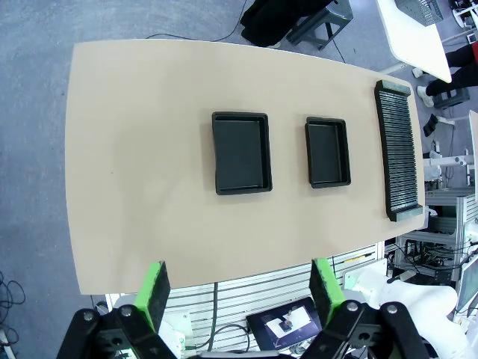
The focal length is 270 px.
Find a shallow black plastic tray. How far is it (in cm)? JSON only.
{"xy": [241, 132], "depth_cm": 64.6}
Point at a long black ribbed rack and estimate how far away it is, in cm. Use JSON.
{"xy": [390, 95], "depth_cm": 81.8}
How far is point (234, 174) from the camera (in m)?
0.64
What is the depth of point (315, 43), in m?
1.81
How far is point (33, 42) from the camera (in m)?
1.11
